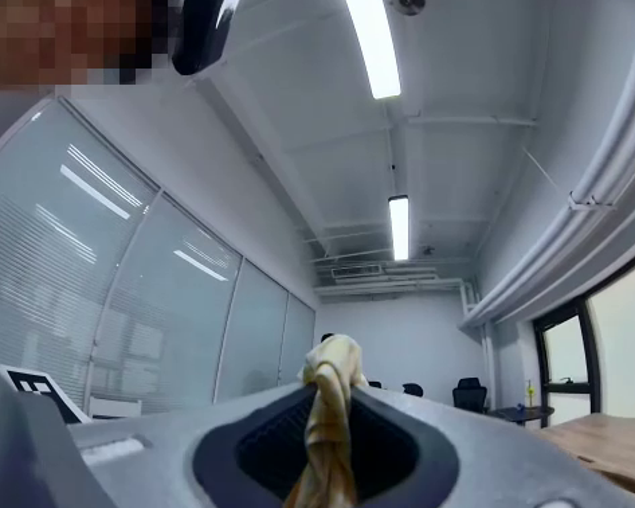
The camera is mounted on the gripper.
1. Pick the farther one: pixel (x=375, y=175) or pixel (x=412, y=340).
That's pixel (x=412, y=340).
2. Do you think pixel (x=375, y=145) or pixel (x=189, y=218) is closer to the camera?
Closer: pixel (x=189, y=218)
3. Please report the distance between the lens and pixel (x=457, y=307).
Around 3.32 m.
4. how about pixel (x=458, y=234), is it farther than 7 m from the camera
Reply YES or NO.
NO
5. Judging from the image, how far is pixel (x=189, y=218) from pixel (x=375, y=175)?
My estimate is 2.22 m.
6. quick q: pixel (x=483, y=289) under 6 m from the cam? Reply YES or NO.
YES
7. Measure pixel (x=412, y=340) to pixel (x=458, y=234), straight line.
2.08 m or so.
